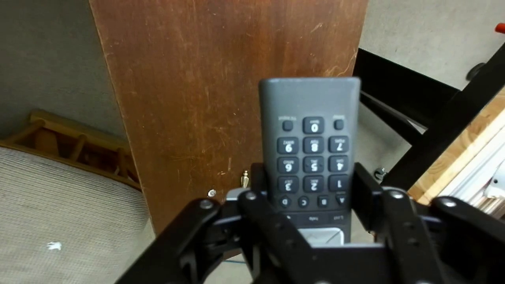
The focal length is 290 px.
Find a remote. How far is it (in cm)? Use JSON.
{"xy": [307, 105], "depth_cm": 13.9}
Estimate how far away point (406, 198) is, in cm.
12.3
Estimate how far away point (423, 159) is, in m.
0.616
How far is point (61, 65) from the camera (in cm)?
82.1
